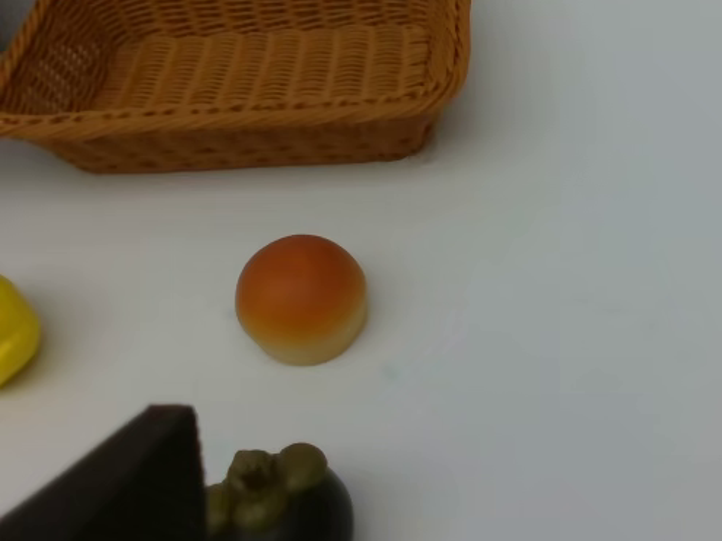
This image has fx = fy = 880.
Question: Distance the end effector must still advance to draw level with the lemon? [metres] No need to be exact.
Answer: 0.30 m

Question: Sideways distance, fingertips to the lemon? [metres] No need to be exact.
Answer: left by 0.23 m

